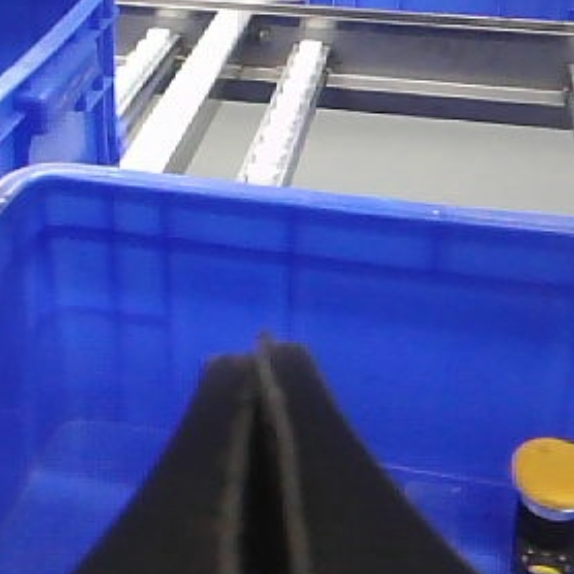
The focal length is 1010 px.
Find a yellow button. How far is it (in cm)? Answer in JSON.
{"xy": [558, 473], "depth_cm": 44.2}
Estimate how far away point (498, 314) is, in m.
0.487
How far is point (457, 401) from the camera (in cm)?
51.6
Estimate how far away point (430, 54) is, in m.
1.134
